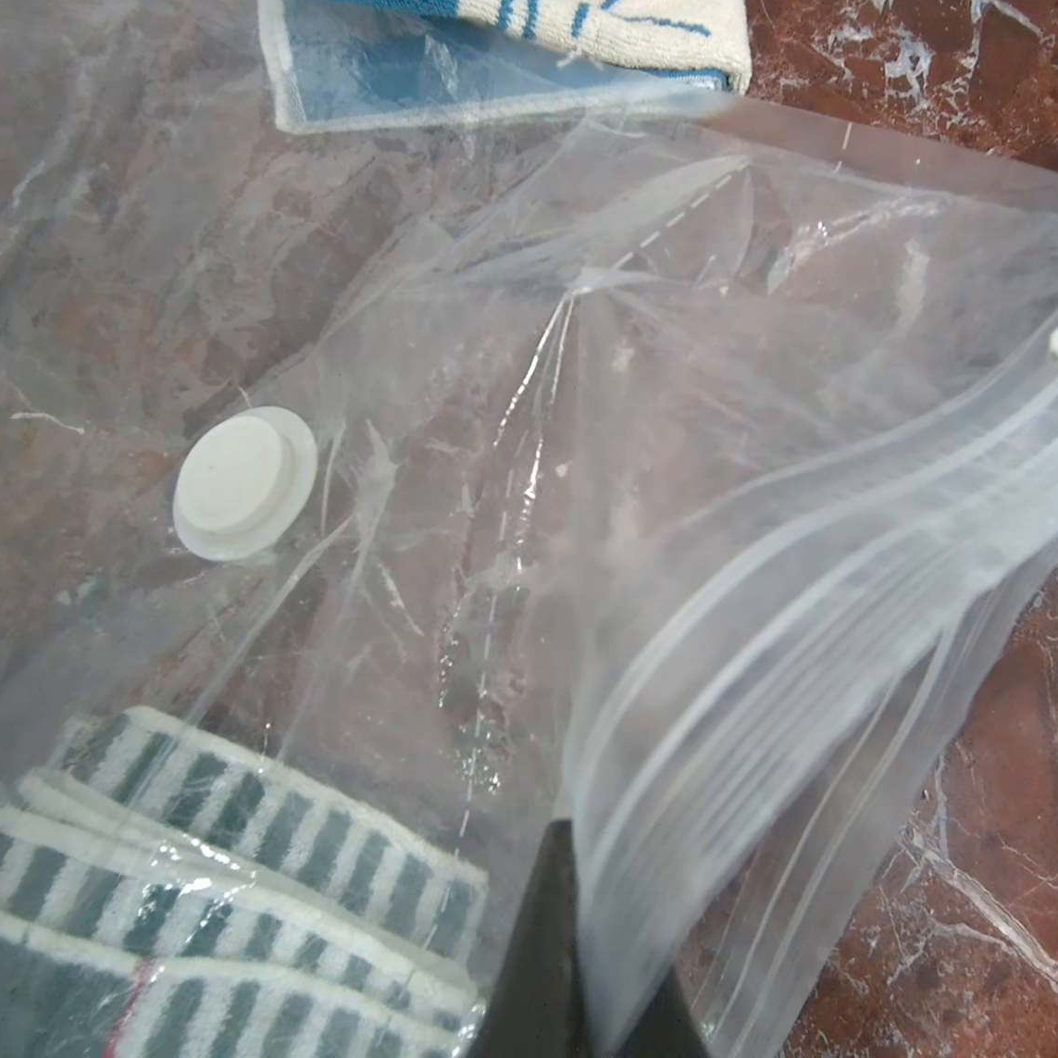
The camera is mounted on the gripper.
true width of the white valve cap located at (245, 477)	4.4 centimetres
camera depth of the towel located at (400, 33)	25.5 centimetres
